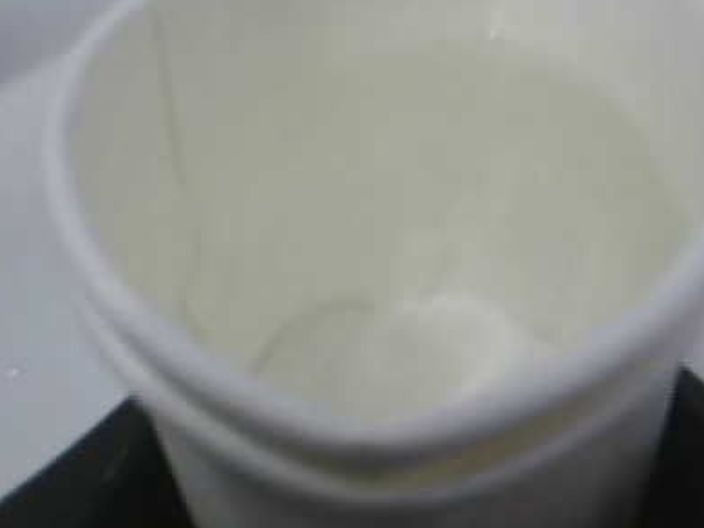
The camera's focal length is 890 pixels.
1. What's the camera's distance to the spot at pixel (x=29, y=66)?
approximately 28.1 cm
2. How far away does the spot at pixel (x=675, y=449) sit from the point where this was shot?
approximately 9.6 cm
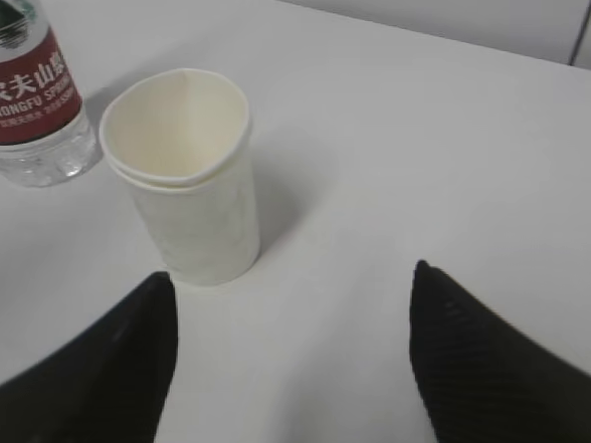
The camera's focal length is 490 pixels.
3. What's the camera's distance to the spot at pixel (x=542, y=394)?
approximately 7.1 cm
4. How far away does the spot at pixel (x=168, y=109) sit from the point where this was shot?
approximately 24.0 cm
